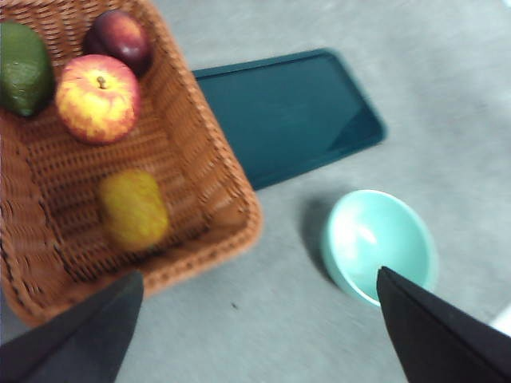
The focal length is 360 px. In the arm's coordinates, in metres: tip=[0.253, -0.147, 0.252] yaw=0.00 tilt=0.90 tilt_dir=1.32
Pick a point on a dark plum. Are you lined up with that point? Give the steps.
Dark plum: pixel (120, 38)
Where the gripper would land if it went straight down: (185, 349)
Offset right in the picture: about -0.095 m
Offset up in the picture: about 0.253 m
Picture right, in the arm's axes = (cos(yaw), sin(yaw)) = (cos(0.00), sin(0.00)) = (1.000, 0.000)
Picture up, in the arm's axes = (-sin(yaw), cos(yaw)) = (0.000, 1.000)
Move = offset right * picture right + offset up * picture up = -0.095 * (1.000, 0.000) + 0.253 * (0.000, 1.000) = (-0.095, 0.253) m
Target = tip + move = (0.253, -0.147) + (-0.095, 0.253) = (0.158, 0.106) m
Length of the move = sqrt((-0.095)^2 + 0.253^2) = 0.270 m
Lined up (within 0.02 m)? 0.270 >= 0.02, so no
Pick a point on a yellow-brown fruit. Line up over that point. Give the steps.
Yellow-brown fruit: pixel (133, 208)
Where the gripper would land if it went straight down: (185, 349)
Offset right in the picture: about -0.058 m
Offset up in the picture: about 0.097 m
Picture right, in the arm's axes = (cos(yaw), sin(yaw)) = (cos(0.00), sin(0.00)) = (1.000, 0.000)
Picture up, in the arm's axes = (-sin(yaw), cos(yaw)) = (0.000, 1.000)
Move = offset right * picture right + offset up * picture up = -0.058 * (1.000, 0.000) + 0.097 * (0.000, 1.000) = (-0.058, 0.097) m
Target = tip + move = (0.253, -0.147) + (-0.058, 0.097) = (0.195, -0.050) m
Length of the move = sqrt((-0.058)^2 + 0.097^2) = 0.113 m
Lined up before the move (within 0.02 m)? 0.113 >= 0.02, so no
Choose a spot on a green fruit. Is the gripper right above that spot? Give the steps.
Green fruit: pixel (23, 68)
Where the gripper would land if it went straight down: (185, 349)
Offset right in the picture: about -0.163 m
Offset up in the picture: about 0.205 m
Picture right, in the arm's axes = (cos(yaw), sin(yaw)) = (cos(0.00), sin(0.00)) = (1.000, 0.000)
Picture up, in the arm's axes = (-sin(yaw), cos(yaw)) = (0.000, 1.000)
Move = offset right * picture right + offset up * picture up = -0.163 * (1.000, 0.000) + 0.205 * (0.000, 1.000) = (-0.163, 0.205) m
Target = tip + move = (0.253, -0.147) + (-0.163, 0.205) = (0.090, 0.058) m
Length of the move = sqrt((-0.163)^2 + 0.205^2) = 0.262 m
Lined up (within 0.02 m)? 0.262 >= 0.02, so no
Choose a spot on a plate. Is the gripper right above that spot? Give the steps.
Plate: pixel (287, 112)
Where the gripper would land if it went straight down: (185, 349)
Offset right in the picture: about 0.099 m
Offset up in the picture: about 0.279 m
Picture right, in the arm's axes = (cos(yaw), sin(yaw)) = (cos(0.00), sin(0.00)) = (1.000, 0.000)
Picture up, in the arm's axes = (-sin(yaw), cos(yaw)) = (0.000, 1.000)
Move = offset right * picture right + offset up * picture up = 0.099 * (1.000, 0.000) + 0.279 * (0.000, 1.000) = (0.099, 0.279) m
Target = tip + move = (0.253, -0.147) + (0.099, 0.279) = (0.352, 0.132) m
Length of the move = sqrt(0.099^2 + 0.279^2) = 0.296 m
Lined up (within 0.02 m)? 0.296 >= 0.02, so no
